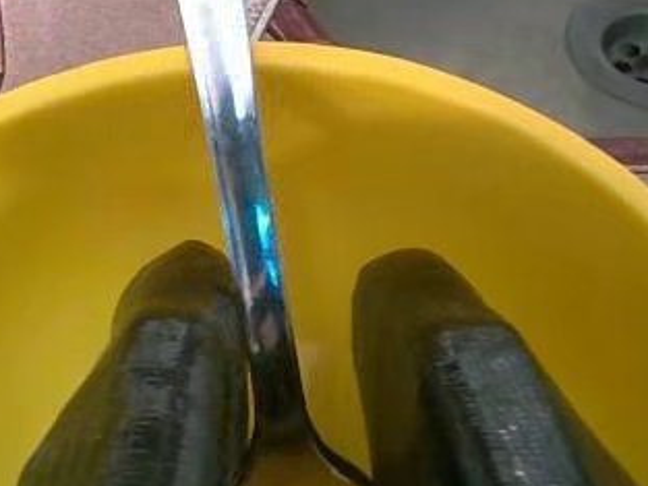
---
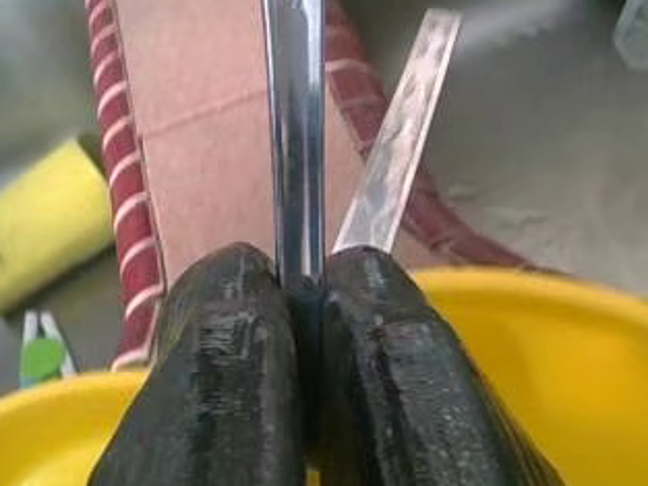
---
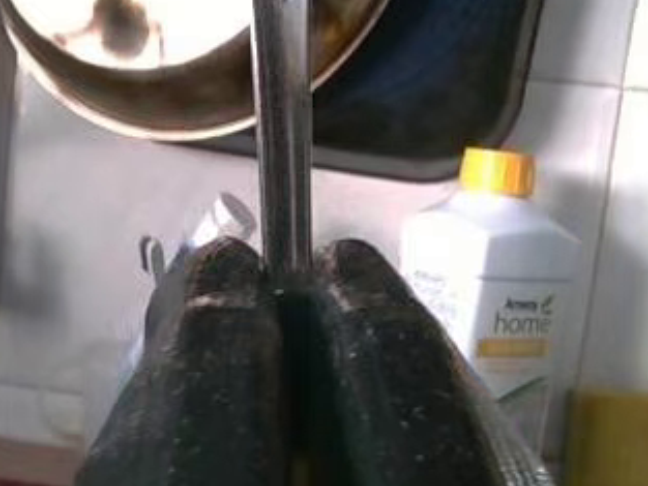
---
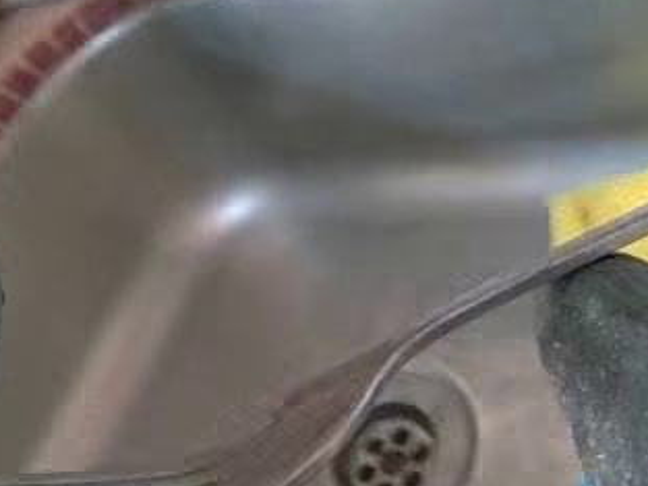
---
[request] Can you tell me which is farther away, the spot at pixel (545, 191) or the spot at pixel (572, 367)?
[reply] spot at pixel (545, 191)
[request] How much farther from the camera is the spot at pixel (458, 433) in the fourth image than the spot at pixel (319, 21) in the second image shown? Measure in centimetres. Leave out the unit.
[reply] 26.7
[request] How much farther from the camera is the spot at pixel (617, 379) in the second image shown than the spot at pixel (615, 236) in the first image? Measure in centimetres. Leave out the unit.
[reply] 2.8
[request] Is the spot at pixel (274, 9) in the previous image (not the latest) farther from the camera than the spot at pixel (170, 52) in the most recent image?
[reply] no
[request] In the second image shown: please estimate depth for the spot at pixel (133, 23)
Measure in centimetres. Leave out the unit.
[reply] 30.6
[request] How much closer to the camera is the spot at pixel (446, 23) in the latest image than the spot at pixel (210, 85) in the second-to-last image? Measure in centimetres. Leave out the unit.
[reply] 11.4
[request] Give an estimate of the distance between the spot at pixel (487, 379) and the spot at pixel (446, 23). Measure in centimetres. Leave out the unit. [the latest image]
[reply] 14.9
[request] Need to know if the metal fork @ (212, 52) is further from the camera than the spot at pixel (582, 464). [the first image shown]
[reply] yes
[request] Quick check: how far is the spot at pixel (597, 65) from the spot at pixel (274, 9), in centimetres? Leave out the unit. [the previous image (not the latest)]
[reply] 47.0
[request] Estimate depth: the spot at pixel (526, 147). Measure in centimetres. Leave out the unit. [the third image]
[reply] 52.2
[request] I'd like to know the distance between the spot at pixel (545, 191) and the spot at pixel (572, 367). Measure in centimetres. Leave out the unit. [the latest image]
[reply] 30.0
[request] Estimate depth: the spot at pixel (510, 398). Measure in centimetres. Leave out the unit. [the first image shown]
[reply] 6.6
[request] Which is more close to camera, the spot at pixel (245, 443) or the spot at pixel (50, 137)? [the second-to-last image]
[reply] spot at pixel (245, 443)
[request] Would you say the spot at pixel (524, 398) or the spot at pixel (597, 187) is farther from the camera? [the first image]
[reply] spot at pixel (597, 187)
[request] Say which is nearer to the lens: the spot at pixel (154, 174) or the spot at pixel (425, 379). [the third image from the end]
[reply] spot at pixel (425, 379)
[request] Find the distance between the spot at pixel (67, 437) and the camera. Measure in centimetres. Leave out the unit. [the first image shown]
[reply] 6.5
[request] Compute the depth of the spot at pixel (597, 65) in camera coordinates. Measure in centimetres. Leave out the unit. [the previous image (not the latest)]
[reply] 51.9
